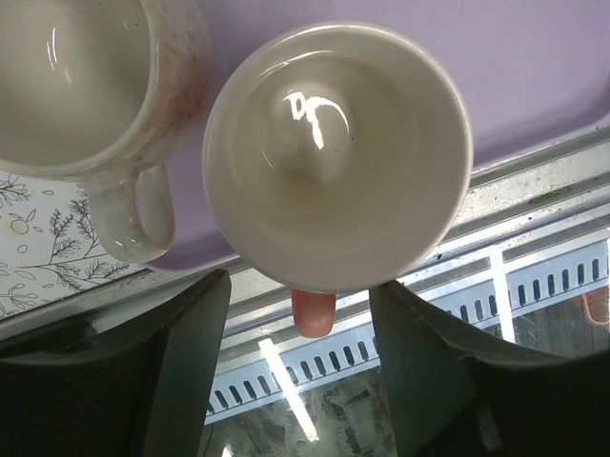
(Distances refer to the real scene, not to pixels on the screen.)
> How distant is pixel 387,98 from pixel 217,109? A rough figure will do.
Close to 6 centimetres.
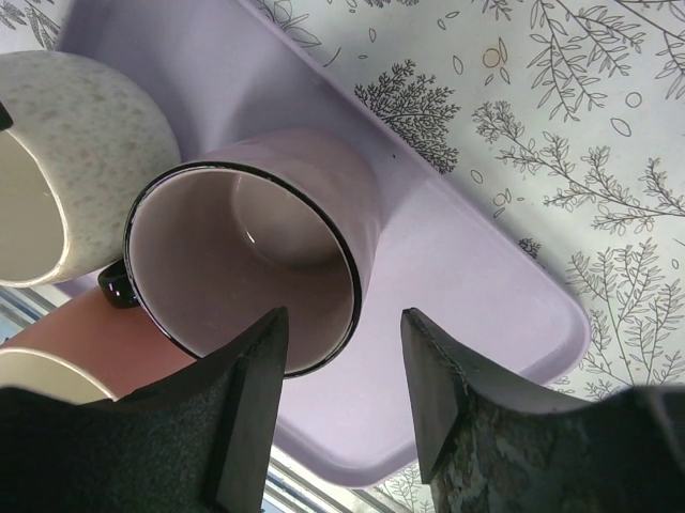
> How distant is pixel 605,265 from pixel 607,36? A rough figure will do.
Close to 11 centimetres.
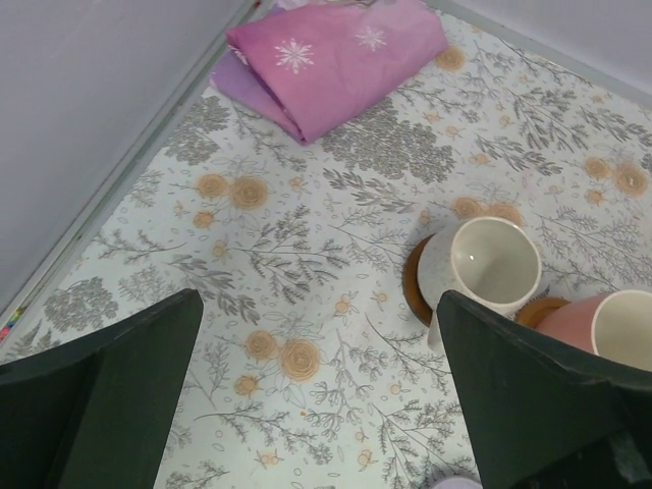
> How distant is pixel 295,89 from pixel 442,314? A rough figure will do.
Close to 34 centimetres.
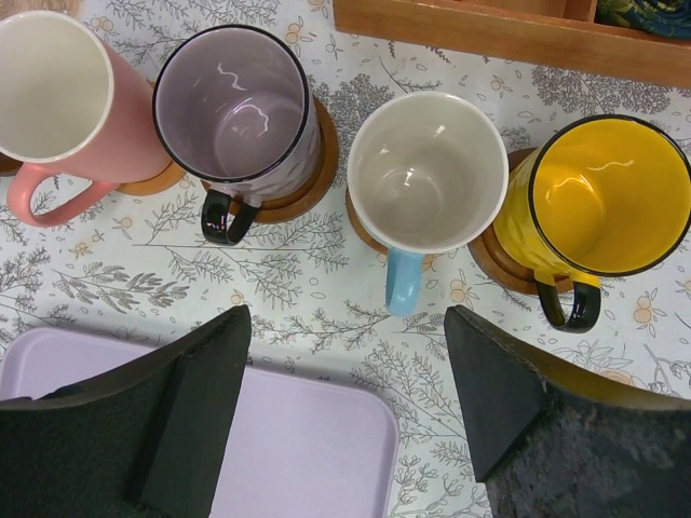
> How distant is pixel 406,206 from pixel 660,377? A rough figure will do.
Close to 23 centimetres.
